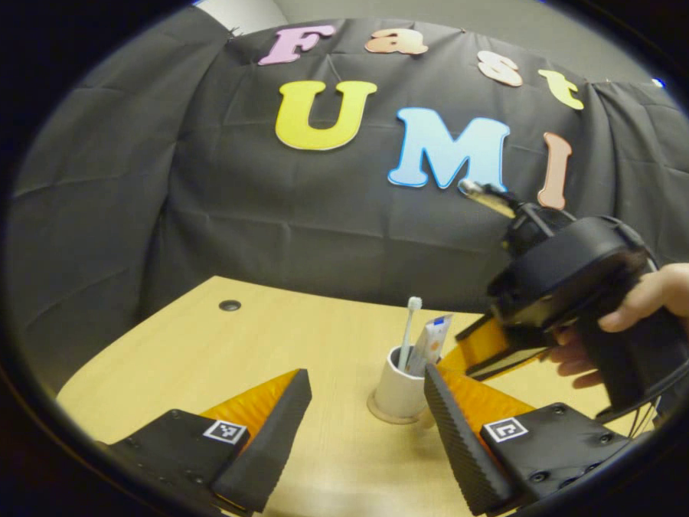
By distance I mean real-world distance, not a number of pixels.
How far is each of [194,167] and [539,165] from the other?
1.350m

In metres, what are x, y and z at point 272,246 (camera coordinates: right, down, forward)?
(-0.257, -0.049, 0.843)

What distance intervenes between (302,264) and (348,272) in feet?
0.537

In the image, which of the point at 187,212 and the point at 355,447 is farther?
the point at 187,212

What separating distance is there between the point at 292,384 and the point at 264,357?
1.203 ft

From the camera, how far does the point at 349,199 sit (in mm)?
785

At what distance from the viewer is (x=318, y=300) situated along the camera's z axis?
75.9 cm

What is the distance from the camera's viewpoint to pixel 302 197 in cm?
79.6

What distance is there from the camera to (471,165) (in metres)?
0.702

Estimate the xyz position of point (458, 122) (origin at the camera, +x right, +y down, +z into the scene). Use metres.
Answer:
(0.390, -0.555, 0.673)

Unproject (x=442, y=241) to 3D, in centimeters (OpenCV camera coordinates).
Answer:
(33.3, -6.6, 78.2)

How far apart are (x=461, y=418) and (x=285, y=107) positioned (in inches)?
40.06

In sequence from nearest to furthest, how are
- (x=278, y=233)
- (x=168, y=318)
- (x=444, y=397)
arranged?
(x=444, y=397) < (x=168, y=318) < (x=278, y=233)

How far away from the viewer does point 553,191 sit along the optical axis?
2.056 feet

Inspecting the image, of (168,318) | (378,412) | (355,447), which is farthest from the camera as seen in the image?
(168,318)

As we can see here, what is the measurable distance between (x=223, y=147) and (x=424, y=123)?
751 mm

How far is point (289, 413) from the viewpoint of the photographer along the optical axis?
0.312 ft

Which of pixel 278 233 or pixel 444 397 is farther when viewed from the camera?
pixel 278 233

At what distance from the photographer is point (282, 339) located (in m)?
0.508

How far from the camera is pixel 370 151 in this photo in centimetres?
74.1

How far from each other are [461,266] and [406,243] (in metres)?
0.220

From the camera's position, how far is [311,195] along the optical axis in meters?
0.793

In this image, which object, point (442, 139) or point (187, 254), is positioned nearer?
point (442, 139)
